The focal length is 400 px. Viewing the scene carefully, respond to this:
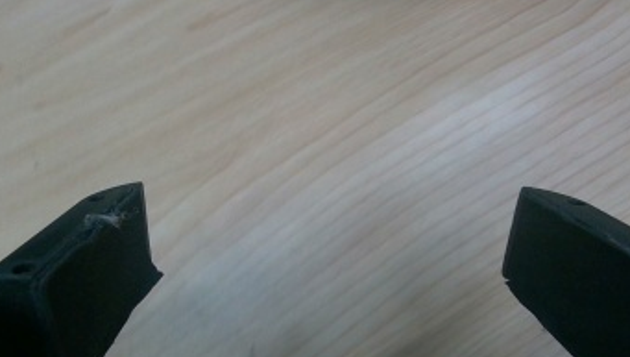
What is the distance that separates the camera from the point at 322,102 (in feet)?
0.57

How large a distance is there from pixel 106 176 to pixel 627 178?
197mm

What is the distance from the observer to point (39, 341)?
0.192 ft

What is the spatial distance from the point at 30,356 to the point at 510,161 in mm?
146

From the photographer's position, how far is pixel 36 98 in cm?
20.7

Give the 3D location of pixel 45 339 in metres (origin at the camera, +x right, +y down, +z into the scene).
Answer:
(-0.042, 0.025, 0.059)

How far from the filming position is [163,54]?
20.6 centimetres

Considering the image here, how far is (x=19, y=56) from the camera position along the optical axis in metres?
0.23

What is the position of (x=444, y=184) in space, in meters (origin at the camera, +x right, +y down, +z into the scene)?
(0.045, 0.002, 0.145)

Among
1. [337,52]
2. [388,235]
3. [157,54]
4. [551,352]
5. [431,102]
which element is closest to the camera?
[551,352]

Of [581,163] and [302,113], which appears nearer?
[581,163]

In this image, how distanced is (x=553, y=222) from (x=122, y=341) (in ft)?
0.45

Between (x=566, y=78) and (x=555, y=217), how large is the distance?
100 millimetres

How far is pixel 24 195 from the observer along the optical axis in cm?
17.6

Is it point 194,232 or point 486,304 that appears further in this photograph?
point 194,232

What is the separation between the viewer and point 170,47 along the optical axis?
0.682 ft

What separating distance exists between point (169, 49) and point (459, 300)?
18.0 centimetres

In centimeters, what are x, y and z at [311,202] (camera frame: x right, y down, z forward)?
(-0.2, 0.9, 15.0)

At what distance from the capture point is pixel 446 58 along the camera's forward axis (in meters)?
0.17

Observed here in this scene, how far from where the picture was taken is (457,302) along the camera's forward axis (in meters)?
0.12

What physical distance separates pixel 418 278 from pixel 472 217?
2.8cm

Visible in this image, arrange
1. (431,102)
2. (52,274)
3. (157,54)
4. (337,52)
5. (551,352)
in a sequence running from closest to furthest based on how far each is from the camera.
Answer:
(52,274) → (551,352) → (431,102) → (337,52) → (157,54)
